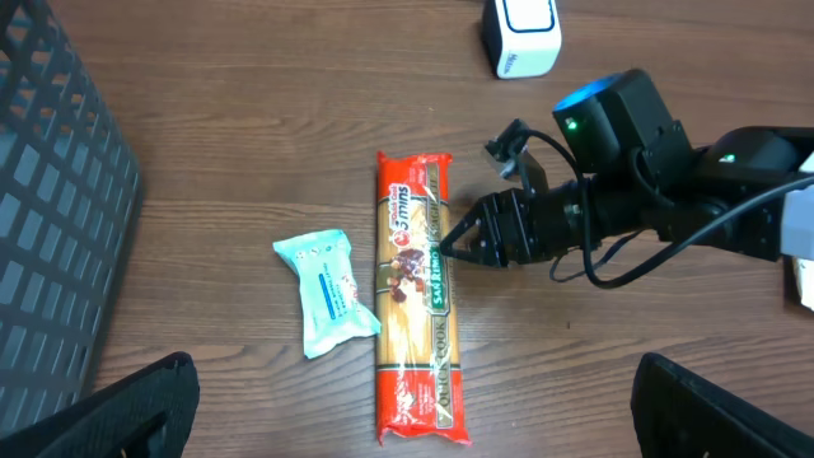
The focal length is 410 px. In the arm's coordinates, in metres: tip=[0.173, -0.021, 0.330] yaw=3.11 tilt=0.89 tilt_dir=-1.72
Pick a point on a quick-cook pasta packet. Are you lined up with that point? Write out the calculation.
Quick-cook pasta packet: pixel (420, 389)
Spot straight below the gripper: (356, 408)
Offset right in the picture ~ 0.058 m
Offset up in the picture ~ 0.016 m
Picture right, in the arm's axes = (cos(yaw), sin(yaw)) = (cos(3.11), sin(3.11)) = (-1.000, 0.032)
Picture up, in the arm's axes = (-sin(yaw), cos(yaw)) = (-0.032, -1.000)
Move = offset right * picture right + offset up * picture up = 0.058 * (-1.000, 0.032) + 0.016 * (-0.032, -1.000) = (-0.059, -0.014) m
New position = tip + move = (0.173, -0.021) + (-0.059, -0.014) = (0.114, -0.035) m
Length of the move = sqrt((-0.059)**2 + (-0.014)**2) = 0.061 m
Lined up (within 0.02 m)? 0.061 >= 0.02, so no
